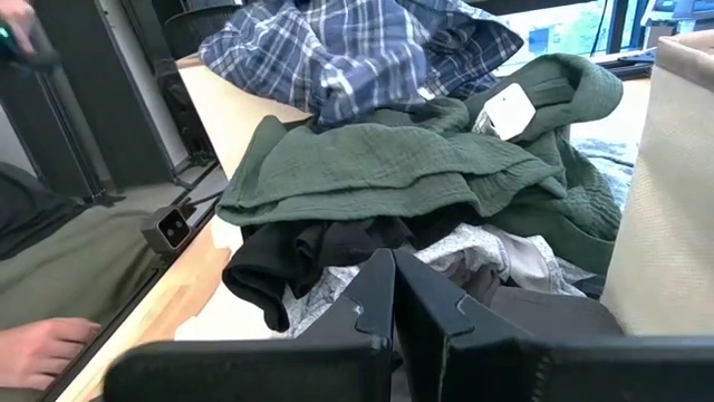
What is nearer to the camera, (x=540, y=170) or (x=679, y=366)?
(x=679, y=366)

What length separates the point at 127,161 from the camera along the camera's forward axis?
3.058 m

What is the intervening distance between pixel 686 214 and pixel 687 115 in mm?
39

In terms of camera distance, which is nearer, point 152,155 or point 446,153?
point 446,153

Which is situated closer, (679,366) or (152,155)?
(679,366)

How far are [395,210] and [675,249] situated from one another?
13.4 centimetres

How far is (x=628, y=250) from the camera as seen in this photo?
195 mm

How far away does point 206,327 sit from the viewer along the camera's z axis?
1.141 feet

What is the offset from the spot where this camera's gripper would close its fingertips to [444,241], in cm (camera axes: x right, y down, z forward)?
(4.0, 0.7, 12.0)

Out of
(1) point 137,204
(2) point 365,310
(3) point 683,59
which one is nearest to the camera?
(2) point 365,310

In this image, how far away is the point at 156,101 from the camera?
3063 mm

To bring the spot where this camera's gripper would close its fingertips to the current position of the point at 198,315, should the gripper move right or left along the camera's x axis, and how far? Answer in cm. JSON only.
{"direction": "left", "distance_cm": 18.1}

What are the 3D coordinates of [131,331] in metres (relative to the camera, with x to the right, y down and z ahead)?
(-0.241, 0.133, 0.367)

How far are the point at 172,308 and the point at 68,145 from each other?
10.947ft

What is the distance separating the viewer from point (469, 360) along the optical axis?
51mm

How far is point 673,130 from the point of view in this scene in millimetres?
146

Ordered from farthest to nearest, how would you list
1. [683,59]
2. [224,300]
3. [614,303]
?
[224,300]
[614,303]
[683,59]

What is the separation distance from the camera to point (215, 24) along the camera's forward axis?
6.580 feet

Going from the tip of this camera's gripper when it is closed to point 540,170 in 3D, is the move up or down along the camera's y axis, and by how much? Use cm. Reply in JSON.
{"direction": "up", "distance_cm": 4.1}

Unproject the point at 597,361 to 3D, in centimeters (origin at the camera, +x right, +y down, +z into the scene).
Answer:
(2.3, 1.6, 3.5)

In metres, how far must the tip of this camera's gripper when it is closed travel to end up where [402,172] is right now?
0.136

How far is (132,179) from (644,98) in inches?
141.04

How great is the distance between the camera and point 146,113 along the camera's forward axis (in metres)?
2.895

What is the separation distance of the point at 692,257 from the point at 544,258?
107 mm

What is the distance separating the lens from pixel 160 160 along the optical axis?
3045 mm

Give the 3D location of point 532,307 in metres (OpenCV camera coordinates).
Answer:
(0.100, 0.063, 0.213)

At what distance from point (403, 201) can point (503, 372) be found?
18.6 centimetres
